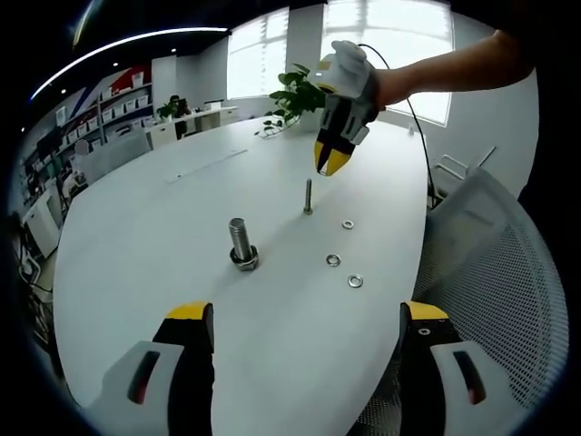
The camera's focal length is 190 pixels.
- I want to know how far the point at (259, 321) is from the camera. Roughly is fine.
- 7 in
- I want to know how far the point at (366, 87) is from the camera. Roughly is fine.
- 7 in
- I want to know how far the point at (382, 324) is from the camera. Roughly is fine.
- 7 in
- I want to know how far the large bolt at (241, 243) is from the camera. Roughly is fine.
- 8 in
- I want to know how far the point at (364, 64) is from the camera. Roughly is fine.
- 6 in
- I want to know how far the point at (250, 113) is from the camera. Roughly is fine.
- 127 in
